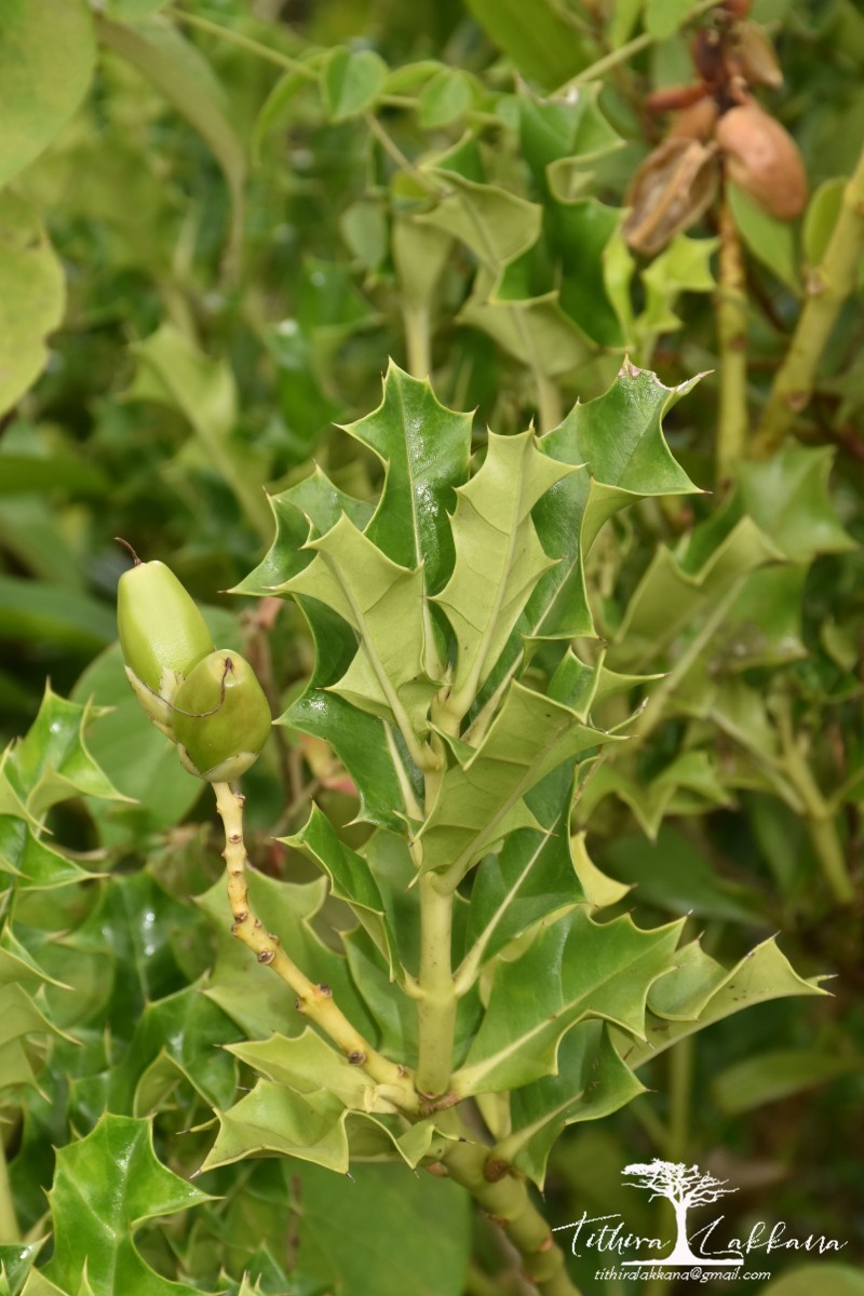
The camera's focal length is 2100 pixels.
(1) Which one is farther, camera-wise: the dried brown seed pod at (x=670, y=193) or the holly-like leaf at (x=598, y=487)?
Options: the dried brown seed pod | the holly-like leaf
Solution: the dried brown seed pod
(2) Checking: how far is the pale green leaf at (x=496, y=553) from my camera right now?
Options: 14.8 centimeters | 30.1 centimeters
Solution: 30.1 centimeters
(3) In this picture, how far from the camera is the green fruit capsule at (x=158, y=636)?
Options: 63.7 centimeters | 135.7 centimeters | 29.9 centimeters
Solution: 29.9 centimeters
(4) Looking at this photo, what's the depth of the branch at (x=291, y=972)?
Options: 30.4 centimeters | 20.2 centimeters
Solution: 30.4 centimeters
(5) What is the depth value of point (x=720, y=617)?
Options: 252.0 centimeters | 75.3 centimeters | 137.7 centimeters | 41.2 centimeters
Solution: 41.2 centimeters
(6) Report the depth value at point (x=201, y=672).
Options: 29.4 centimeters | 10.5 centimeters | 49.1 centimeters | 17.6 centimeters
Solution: 29.4 centimeters
